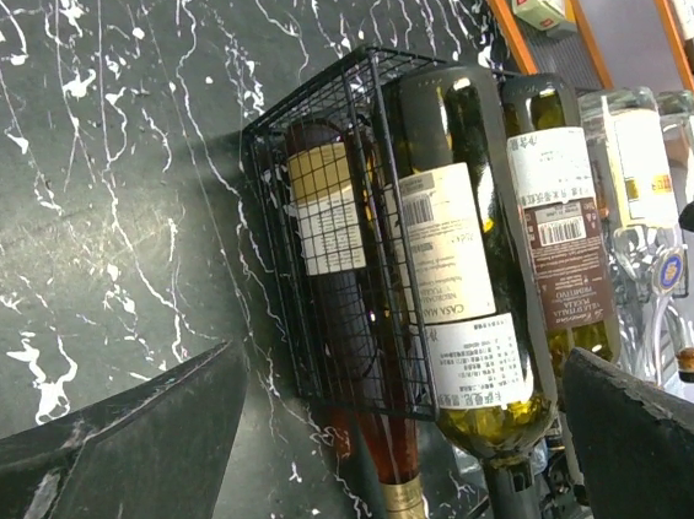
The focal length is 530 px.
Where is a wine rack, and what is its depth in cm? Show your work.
Location: (335, 379)
Endpoints: (337, 405), (342, 58)
Span in the image = √((342 - 337)² + (405 - 58)²) = 347 px
Actual span ≈ 21.6 cm
Depth = focal length × actual span / span in the image = 530 × 21.6 / 347 = 33.0 cm
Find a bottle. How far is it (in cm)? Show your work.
Location: (458, 223)
Endpoints: (425, 332), (538, 309)
Span in the image = √((538 - 425)² + (332 - 309)²) = 115 px
Actual span ≈ 6.2 cm
Depth = focal length × actual span / span in the image = 530 × 6.2 / 115 = 28.6 cm
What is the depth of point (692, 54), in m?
0.539
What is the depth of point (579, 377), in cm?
12.3
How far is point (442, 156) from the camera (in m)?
0.270
